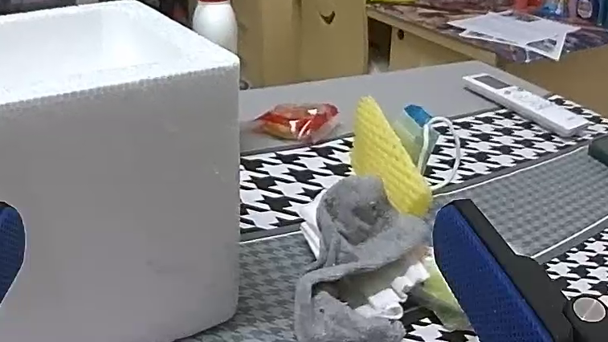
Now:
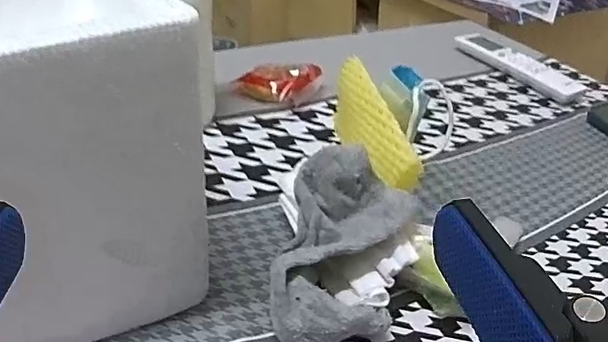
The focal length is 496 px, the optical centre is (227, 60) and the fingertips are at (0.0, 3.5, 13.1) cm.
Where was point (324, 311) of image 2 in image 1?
[344, 322]
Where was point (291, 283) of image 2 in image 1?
[316, 296]
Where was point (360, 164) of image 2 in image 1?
[375, 193]
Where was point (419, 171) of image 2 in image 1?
[429, 201]
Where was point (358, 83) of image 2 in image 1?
[373, 120]
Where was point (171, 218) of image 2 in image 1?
[210, 238]
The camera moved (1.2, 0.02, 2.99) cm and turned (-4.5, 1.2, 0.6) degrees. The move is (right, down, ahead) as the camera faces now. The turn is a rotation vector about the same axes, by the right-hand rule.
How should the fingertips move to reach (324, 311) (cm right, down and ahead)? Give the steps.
Match in image 1: (344, 322)
Lens distortion: too large to triangulate
Depth by eye ~ 19.5 cm
Right of the camera ~ 4.3 cm
Down from the camera ~ 11.1 cm
From the fingertips = (right, down, depth) - fingertips = (4.3, 11.1, 19.5) - (0.0, 3.5, 13.1) = (4.3, 7.6, 6.4) cm
Between the fingers? no
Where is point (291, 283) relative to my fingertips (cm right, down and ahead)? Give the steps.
Match in image 1: (316, 296)
Lens distortion: too large to triangulate
Depth by eye ~ 20.6 cm
Right of the camera ~ 2.9 cm
Down from the camera ~ 10.0 cm
From the fingertips = (right, down, depth) - fingertips = (2.9, 10.0, 20.6) - (0.0, 3.5, 13.1) = (2.9, 6.5, 7.5) cm
Between the fingers? no
